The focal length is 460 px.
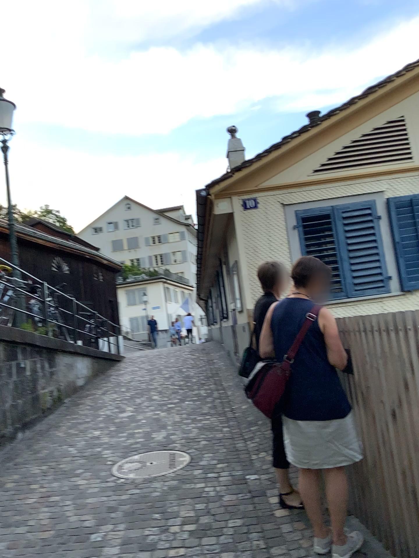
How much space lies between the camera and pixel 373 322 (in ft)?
7.21

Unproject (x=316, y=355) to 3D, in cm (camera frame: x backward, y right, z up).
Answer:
(-250, 58, -44)

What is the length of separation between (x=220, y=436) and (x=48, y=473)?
1729 mm

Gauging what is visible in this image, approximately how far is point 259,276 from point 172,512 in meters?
1.72

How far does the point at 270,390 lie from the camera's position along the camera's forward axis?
249 cm

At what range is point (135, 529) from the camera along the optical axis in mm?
2980

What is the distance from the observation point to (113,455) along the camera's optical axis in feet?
14.7

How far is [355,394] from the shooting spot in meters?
2.45

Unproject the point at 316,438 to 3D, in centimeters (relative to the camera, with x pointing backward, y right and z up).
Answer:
(-245, 57, -87)

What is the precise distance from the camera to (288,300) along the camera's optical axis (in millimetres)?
2639

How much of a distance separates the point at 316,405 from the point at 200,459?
2.09m

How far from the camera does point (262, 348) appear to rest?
2.68 m

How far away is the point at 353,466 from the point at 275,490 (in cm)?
94

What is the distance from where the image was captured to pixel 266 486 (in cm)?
349

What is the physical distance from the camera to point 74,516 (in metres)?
3.26

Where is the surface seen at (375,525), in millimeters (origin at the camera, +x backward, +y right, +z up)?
(-2441, 878, -1329)
